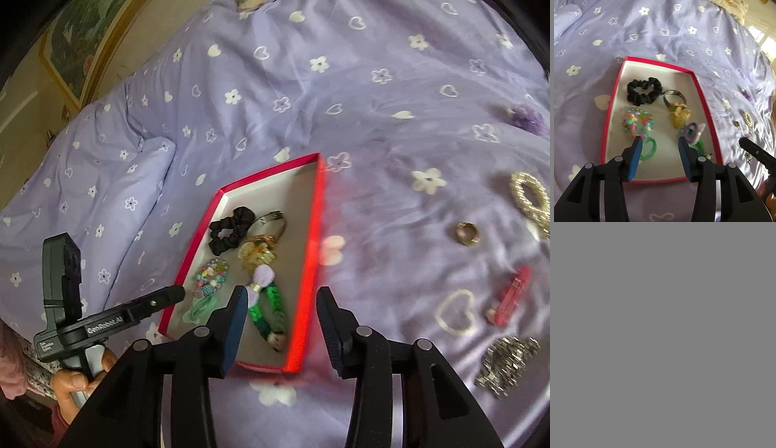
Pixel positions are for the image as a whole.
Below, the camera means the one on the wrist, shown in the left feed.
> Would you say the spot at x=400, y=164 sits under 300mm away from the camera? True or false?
true
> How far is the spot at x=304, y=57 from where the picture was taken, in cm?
about 35.3cm
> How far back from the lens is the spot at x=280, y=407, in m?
about 0.117m
